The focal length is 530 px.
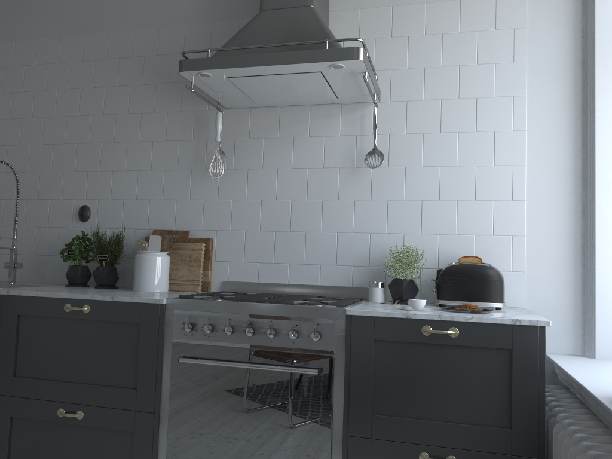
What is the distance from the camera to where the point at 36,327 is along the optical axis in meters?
2.40

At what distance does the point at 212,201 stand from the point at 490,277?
1486 mm

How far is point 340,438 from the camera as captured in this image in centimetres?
202

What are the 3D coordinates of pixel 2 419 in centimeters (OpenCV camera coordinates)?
(-138, 86, 240)

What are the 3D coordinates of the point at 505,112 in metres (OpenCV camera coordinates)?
(0.95, -0.56, 2.54)

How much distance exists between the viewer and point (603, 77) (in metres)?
2.36

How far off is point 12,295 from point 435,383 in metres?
1.91

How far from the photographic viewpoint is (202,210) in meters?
2.90

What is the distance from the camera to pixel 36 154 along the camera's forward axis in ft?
10.5

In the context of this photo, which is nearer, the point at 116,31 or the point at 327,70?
the point at 327,70

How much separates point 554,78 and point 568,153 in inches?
14.3

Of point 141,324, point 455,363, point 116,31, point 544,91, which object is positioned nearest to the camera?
point 455,363

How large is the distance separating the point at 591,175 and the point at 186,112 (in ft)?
6.82

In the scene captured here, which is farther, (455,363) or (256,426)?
(256,426)

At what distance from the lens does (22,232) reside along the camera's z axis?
319cm

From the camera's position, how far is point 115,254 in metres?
2.86

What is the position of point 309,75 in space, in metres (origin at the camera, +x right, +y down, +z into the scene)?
(0.01, -0.68, 2.33)

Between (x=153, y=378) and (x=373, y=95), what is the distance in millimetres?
1639

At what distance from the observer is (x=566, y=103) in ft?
8.10

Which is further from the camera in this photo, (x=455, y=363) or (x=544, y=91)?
(x=544, y=91)

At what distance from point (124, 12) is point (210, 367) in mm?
2186

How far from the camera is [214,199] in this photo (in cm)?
289

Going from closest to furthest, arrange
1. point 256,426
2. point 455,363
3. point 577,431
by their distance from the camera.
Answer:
point 577,431, point 455,363, point 256,426
